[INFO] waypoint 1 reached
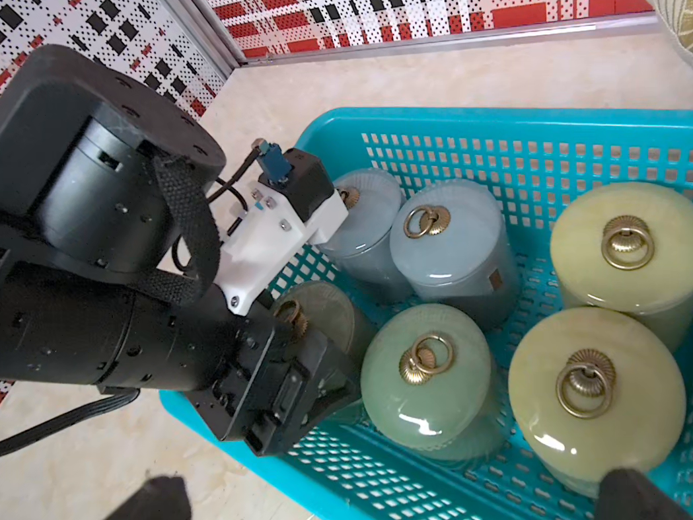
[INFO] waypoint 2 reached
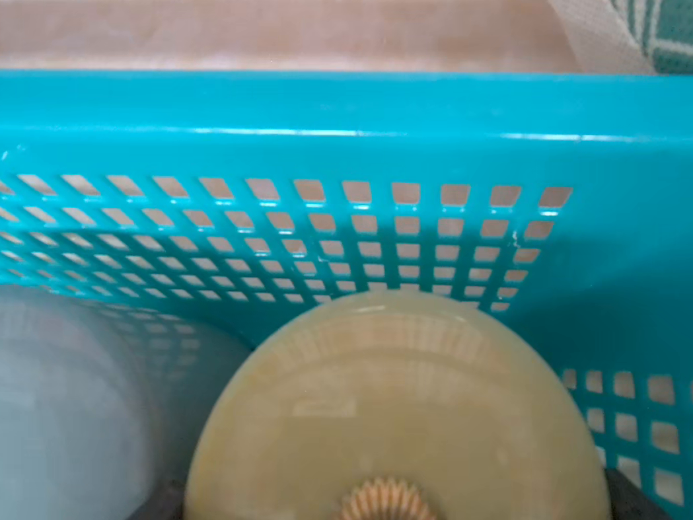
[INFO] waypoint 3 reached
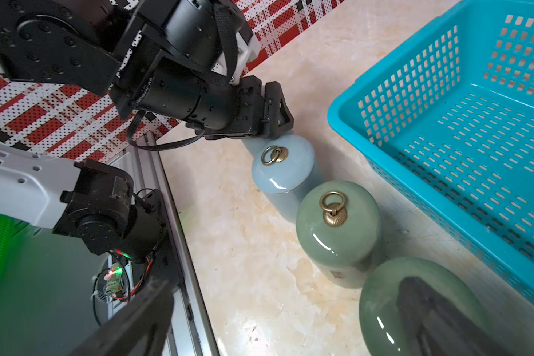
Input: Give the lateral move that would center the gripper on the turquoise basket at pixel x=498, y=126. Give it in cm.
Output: 28.1 cm right
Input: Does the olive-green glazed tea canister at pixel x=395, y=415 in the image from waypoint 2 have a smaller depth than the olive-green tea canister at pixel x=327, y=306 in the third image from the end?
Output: yes
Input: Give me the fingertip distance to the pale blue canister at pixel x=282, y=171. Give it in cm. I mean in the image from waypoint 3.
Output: 19.1 cm
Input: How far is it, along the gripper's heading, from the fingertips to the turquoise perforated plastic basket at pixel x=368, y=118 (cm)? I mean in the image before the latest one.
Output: 2.7 cm
